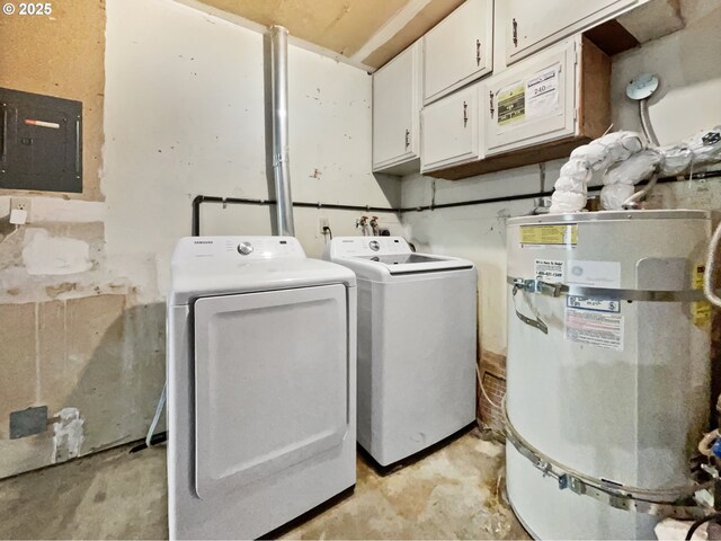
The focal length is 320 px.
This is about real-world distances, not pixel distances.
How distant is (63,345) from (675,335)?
2.64 meters

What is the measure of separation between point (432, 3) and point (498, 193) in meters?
1.17

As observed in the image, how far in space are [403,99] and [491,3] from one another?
0.75 m

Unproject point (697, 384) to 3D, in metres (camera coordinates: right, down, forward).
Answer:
(1.07, 0.36, 1.01)

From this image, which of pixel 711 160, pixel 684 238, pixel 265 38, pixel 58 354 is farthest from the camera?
pixel 265 38

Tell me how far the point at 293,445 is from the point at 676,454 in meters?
1.30

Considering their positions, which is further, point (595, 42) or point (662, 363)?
point (595, 42)

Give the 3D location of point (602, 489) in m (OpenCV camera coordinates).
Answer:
(0.80, 0.73, 1.06)

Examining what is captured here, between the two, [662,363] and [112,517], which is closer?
[662,363]

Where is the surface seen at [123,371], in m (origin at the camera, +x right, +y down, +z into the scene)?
(-1.36, 0.58, 1.83)

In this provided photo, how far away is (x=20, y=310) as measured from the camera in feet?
5.21

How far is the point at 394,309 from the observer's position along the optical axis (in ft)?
5.23

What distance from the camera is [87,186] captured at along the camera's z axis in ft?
5.58

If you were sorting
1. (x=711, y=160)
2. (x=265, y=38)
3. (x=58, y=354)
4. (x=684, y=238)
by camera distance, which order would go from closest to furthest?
(x=684, y=238) → (x=711, y=160) → (x=58, y=354) → (x=265, y=38)

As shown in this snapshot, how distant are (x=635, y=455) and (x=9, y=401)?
8.80ft

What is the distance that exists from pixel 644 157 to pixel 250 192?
2.06 m

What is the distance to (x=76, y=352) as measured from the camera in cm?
171

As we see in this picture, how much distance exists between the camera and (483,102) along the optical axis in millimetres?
1707

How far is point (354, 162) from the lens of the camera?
8.39 feet

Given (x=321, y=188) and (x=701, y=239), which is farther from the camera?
(x=321, y=188)

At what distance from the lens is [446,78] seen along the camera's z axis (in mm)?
1917

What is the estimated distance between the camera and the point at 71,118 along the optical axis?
1656 mm

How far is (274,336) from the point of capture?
1216 millimetres
